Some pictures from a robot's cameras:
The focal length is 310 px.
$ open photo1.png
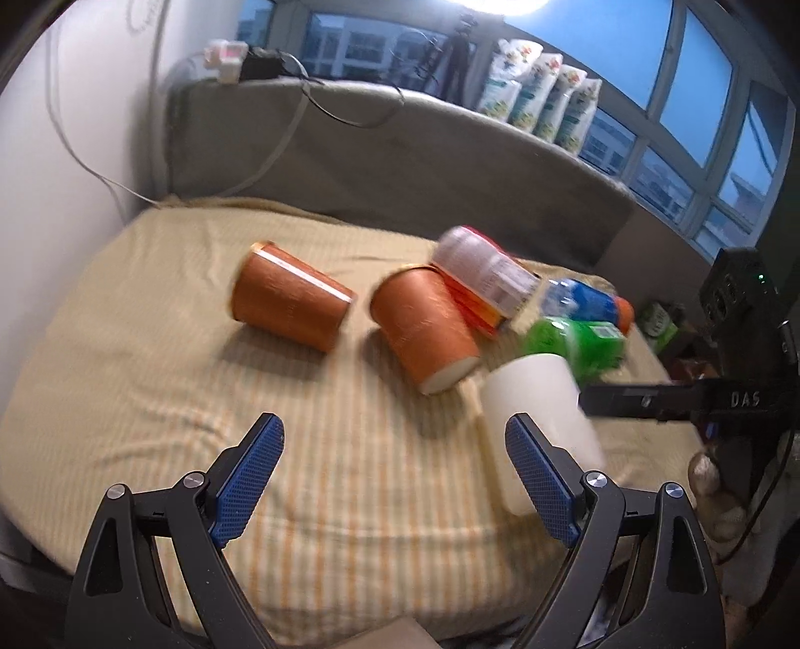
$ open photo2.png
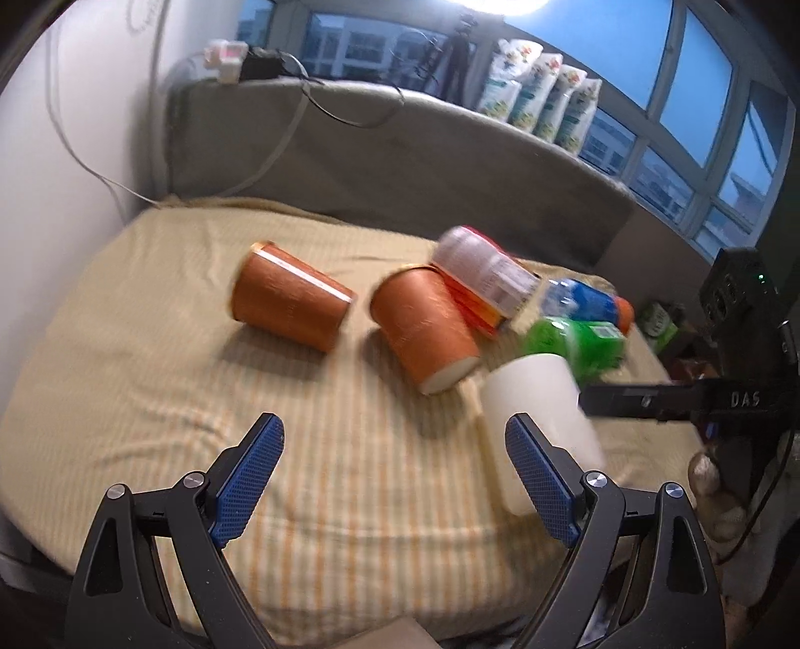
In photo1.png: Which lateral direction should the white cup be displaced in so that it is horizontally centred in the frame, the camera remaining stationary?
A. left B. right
A
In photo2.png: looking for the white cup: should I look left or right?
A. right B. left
A
